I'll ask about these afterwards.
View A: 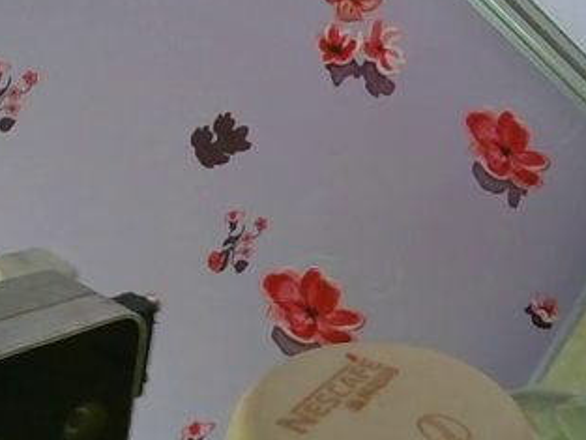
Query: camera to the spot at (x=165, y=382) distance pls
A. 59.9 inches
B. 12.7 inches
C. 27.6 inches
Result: C. 27.6 inches
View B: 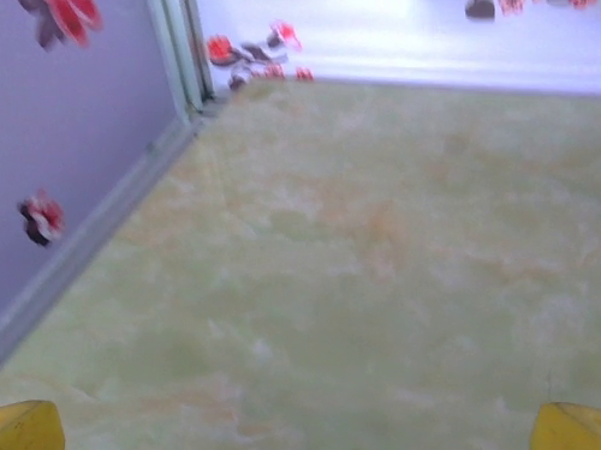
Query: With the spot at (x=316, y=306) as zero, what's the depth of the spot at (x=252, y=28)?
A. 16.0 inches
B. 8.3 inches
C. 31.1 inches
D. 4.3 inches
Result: B. 8.3 inches
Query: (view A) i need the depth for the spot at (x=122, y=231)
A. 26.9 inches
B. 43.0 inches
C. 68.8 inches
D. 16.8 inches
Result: A. 26.9 inches
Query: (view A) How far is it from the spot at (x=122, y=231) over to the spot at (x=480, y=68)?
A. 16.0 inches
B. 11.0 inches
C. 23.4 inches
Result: A. 16.0 inches
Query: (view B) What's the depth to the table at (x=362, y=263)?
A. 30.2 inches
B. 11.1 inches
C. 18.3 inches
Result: B. 11.1 inches
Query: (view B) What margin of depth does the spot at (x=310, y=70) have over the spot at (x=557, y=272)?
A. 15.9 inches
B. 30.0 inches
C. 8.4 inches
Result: C. 8.4 inches
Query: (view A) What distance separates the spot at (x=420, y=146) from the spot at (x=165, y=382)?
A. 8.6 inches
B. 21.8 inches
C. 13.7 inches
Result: C. 13.7 inches
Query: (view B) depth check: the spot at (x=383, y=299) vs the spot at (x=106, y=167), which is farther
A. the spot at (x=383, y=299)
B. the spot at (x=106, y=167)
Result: B. the spot at (x=106, y=167)
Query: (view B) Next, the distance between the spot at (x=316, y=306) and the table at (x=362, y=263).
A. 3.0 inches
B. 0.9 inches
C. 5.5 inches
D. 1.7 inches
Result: D. 1.7 inches
